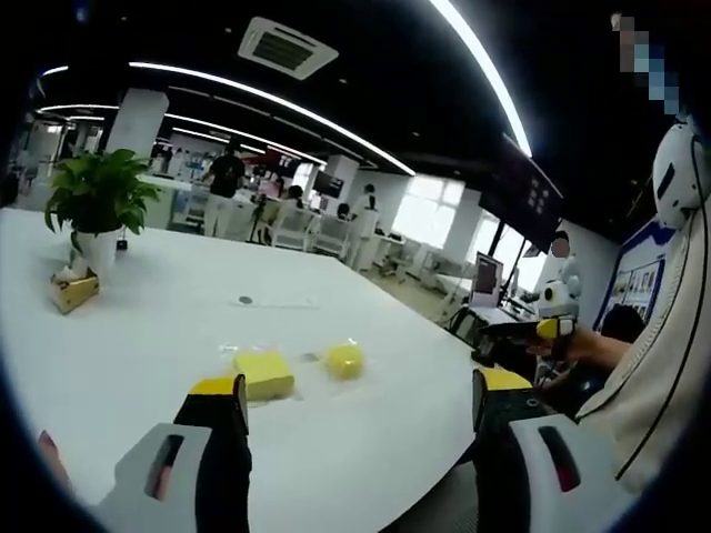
how far is pixel column 310, row 322 from pixel column 414, row 379 in real life Answer: 31 cm
I'm wondering how far pixel column 394, row 181 is from pixel column 511, row 92. Answer: 522 cm
What's the depth to pixel column 310, row 322? Answer: 62 cm
If you measured straight from pixel column 519, row 94 to pixel column 218, row 124 with a ruler, what would you get? Answer: 649 cm
distance camera pixel column 414, row 379 Answer: 52 cm
Which is at less depth: pixel column 519, row 94 or pixel column 394, row 181? Answer: pixel column 519, row 94
Which one's nearer, pixel column 528, row 289 or pixel column 511, row 92? Answer: pixel column 511, row 92
What is the depth value of pixel column 218, row 124? Answer: 454 cm
